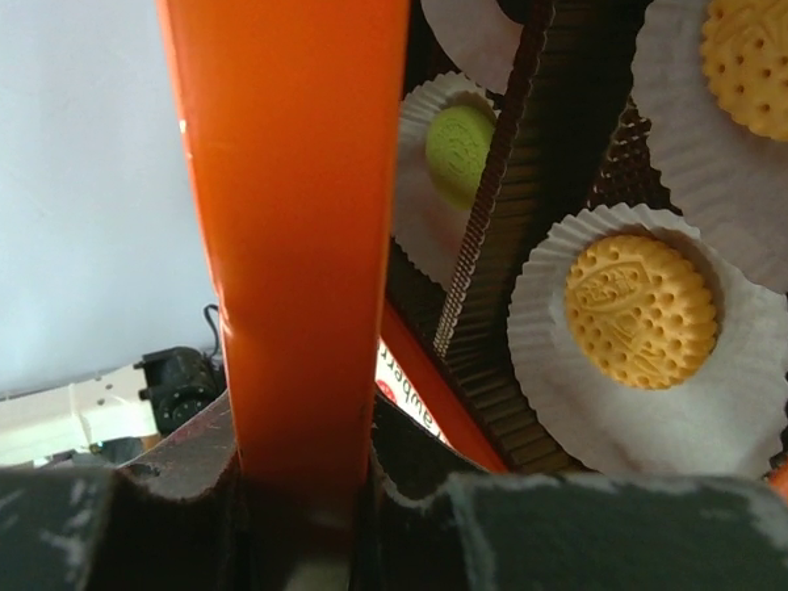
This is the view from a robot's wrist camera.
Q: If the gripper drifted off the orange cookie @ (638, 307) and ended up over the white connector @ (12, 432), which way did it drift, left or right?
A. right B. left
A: B.
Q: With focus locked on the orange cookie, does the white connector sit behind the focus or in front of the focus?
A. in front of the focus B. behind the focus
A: B.
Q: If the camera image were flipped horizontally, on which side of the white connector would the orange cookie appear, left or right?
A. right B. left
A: B.
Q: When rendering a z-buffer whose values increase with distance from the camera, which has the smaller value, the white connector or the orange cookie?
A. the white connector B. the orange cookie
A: B.
